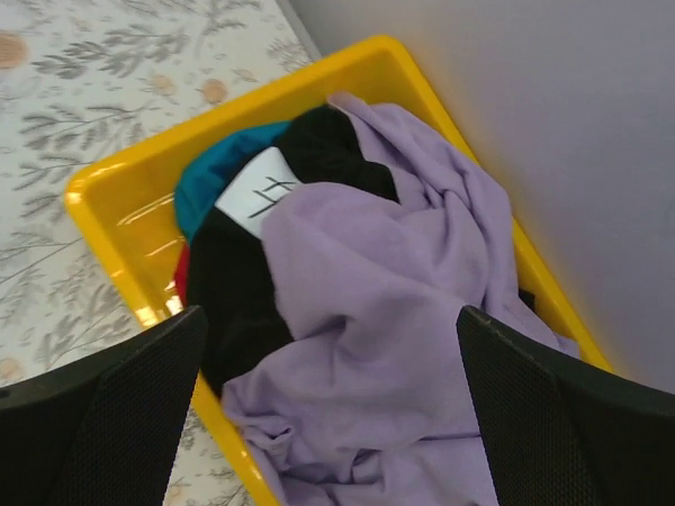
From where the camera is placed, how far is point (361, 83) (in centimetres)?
33.0

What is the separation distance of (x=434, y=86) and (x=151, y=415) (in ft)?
0.98

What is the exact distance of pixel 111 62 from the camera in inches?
12.69

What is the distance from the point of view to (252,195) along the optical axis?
0.23 m

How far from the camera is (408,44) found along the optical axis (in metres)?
0.33

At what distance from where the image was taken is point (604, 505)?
0.07 meters

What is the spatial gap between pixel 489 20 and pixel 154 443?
282 millimetres

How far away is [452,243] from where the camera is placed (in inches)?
9.50

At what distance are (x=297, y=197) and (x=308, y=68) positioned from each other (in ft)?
0.41

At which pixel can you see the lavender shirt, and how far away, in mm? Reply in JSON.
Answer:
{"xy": [390, 323], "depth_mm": 208}

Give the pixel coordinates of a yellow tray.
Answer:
(120,244)

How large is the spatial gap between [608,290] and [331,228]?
8.01 inches

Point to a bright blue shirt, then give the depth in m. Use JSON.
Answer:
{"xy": [216, 171], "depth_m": 0.266}

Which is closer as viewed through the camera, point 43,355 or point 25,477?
point 25,477

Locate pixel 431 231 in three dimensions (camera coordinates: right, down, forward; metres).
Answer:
(0.051, -0.012, 0.240)

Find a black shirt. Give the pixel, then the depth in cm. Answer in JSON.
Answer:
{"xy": [227, 289], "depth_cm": 24.8}

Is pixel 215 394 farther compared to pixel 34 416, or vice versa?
pixel 215 394

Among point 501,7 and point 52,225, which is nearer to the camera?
point 501,7

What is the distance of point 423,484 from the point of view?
0.24m

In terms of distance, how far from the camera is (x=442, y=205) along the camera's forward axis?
0.27 m

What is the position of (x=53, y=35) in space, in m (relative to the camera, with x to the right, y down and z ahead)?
(-0.204, -0.156, 0.315)
